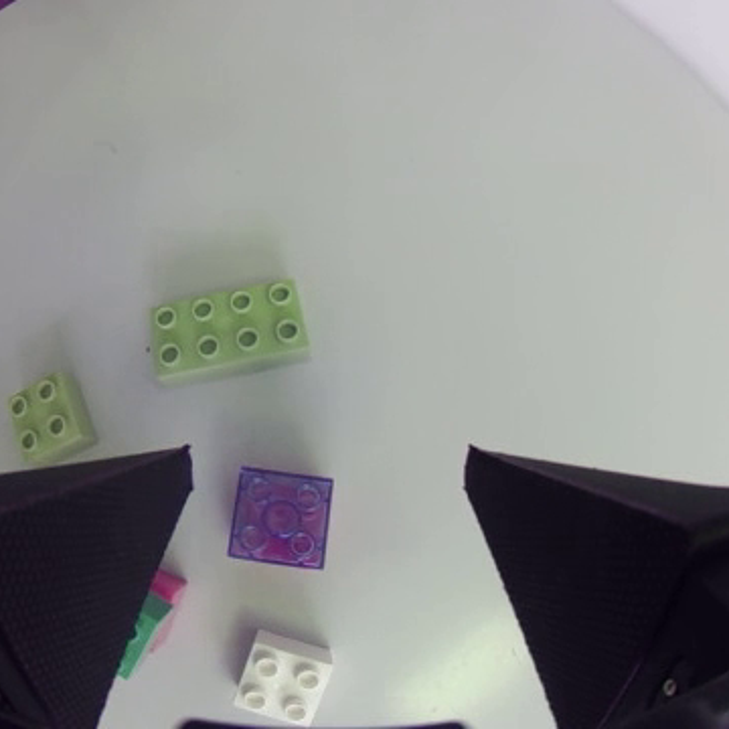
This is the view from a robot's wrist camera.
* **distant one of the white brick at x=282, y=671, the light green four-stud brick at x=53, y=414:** the light green four-stud brick
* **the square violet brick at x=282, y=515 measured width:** 3.1 cm
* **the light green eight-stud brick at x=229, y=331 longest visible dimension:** 6.4 cm
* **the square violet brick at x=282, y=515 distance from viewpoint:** 14.0 cm
